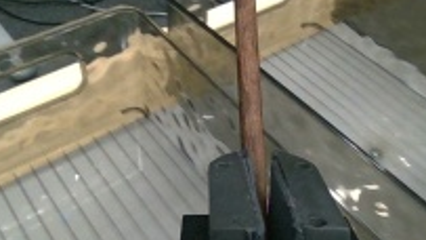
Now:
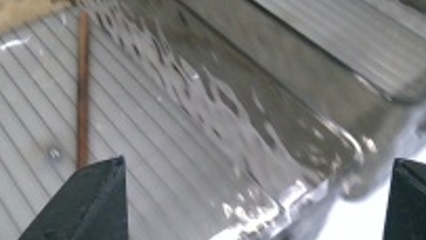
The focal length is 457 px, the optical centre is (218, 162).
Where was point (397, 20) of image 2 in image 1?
out of view
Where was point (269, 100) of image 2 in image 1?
out of view
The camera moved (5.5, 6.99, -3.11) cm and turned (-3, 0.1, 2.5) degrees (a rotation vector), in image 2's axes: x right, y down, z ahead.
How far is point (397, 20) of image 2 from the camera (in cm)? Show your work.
Match in image 1: out of view, so can't triangulate
Depth by eye ≈ 33.5 cm
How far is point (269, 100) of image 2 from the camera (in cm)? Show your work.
Match in image 1: out of view, so can't triangulate
Depth by eye ≈ 19.6 cm
